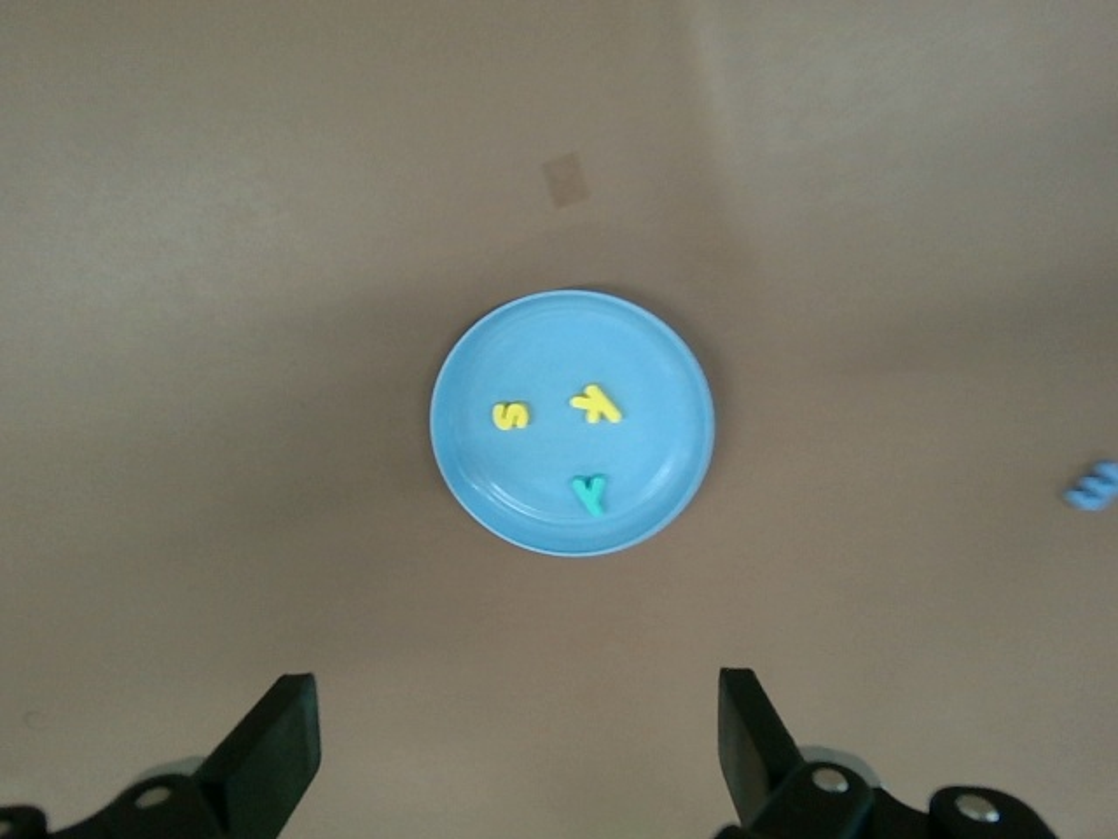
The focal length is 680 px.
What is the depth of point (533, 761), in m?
0.606
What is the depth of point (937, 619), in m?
0.536
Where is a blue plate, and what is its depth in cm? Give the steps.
Pixel: (572, 409)
Endpoints: (430, 422), (713, 422)
Apparent size = 713 - 430 = 283 px
Physical size ~ 19.7 cm
Distance from the camera = focal length * physical size / apparent size = 680 * 19.7 / 283 = 47.3 cm
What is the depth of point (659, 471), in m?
0.499
